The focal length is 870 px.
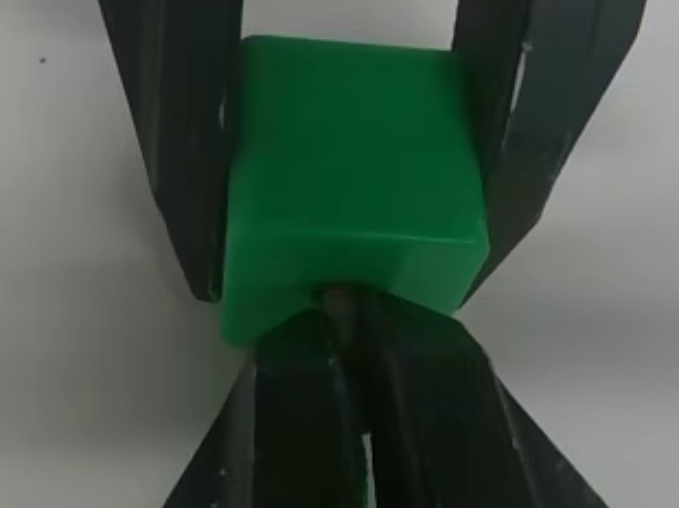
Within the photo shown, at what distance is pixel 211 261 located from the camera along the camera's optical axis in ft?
0.329

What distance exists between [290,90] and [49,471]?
0.053 metres

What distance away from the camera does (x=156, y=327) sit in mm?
112

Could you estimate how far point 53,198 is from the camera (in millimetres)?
122

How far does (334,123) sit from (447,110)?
0.043ft

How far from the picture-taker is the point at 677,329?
124 millimetres

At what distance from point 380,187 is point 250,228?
0.015 meters

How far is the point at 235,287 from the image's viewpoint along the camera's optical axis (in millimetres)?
95

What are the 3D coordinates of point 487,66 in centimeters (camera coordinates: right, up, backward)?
(1.6, 2.0, -9.4)

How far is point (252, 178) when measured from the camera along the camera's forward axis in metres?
0.090

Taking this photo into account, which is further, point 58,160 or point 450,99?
point 58,160

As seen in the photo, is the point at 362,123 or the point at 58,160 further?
the point at 58,160

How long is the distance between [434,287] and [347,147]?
0.018 metres

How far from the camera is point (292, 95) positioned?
3.79 inches

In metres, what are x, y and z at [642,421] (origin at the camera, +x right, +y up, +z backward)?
(0.039, -0.022, -0.115)

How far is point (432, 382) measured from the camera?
0.250ft

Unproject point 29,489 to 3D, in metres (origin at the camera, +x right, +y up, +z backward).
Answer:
(-0.037, -0.028, -0.100)

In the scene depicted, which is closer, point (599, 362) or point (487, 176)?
point (487, 176)

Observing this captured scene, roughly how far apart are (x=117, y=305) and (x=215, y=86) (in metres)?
0.040

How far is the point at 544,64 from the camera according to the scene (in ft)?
0.293
